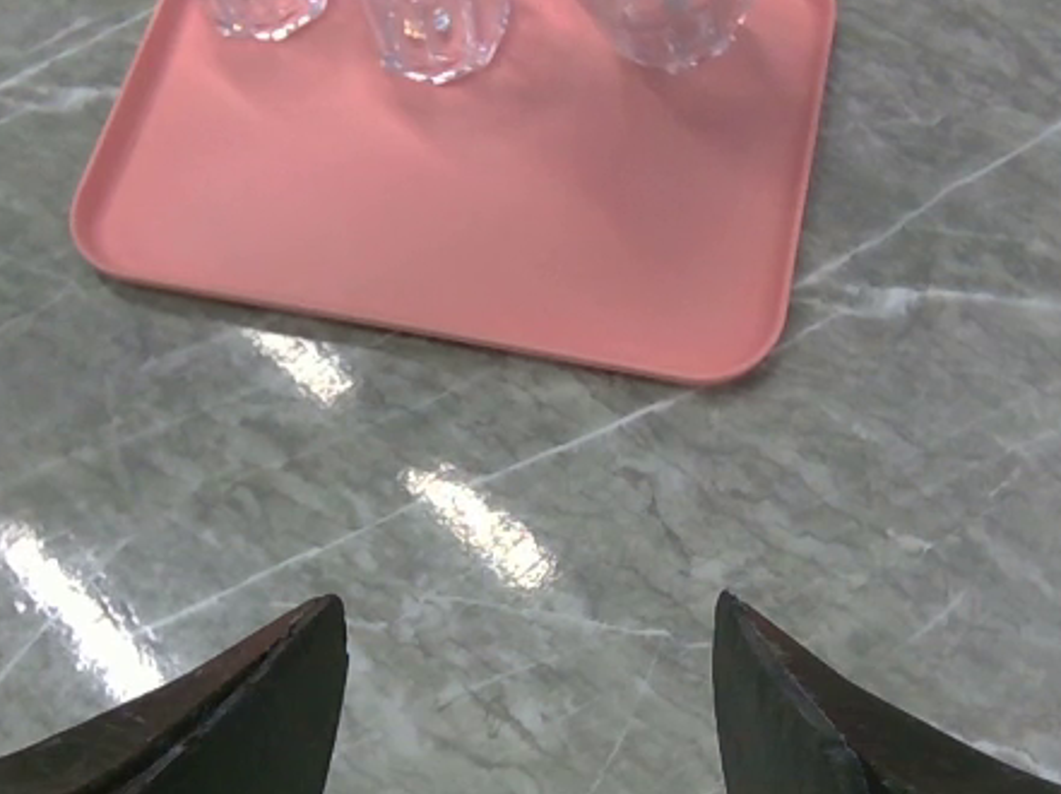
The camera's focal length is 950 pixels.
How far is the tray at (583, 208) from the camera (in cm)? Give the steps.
Physical span ~ 31.0 cm
Edges: (133, 66), (807, 179)
Span in the image = sqrt((807 - 133)**2 + (179 - 66)**2) = 683 px
Depth = focal length * physical span / span in the image = 950 * 31.0 / 683 = 43.1 cm
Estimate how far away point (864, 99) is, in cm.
41.8
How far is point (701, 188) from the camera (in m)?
0.405
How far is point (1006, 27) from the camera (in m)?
0.427
